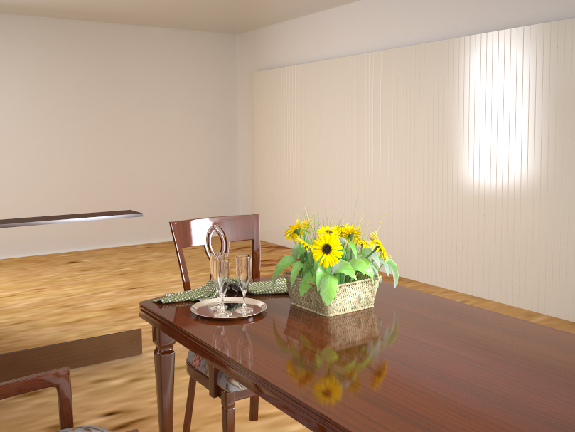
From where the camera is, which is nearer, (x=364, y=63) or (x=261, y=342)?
(x=261, y=342)

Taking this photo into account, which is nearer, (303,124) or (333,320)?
(333,320)

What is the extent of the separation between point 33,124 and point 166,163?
153 centimetres

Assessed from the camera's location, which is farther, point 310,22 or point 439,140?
point 310,22

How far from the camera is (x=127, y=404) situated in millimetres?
2930

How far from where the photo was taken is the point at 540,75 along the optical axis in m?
4.17

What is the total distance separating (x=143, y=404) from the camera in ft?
9.61

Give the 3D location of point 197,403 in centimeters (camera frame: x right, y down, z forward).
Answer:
(-41, 86, 293)

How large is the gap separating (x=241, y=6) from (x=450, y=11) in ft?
6.71

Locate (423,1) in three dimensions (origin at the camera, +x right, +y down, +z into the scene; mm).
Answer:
(1110, -1748, 5057)

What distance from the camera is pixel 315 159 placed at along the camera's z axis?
633 cm

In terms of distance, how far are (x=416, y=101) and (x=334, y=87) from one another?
1100 mm

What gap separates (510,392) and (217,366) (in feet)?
1.98

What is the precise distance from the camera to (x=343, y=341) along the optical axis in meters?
1.44

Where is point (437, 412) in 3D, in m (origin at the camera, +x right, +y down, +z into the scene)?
(0.25, 0.33, 1.08)

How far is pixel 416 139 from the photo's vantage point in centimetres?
516

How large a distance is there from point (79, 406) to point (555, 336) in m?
2.21

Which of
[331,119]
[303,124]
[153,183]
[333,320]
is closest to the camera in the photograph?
[333,320]

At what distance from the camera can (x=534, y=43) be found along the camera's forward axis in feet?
13.7

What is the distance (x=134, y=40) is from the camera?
6.87 meters

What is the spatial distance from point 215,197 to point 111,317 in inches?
137

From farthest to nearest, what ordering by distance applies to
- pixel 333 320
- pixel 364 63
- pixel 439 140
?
1. pixel 364 63
2. pixel 439 140
3. pixel 333 320

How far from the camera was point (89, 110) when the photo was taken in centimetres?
668
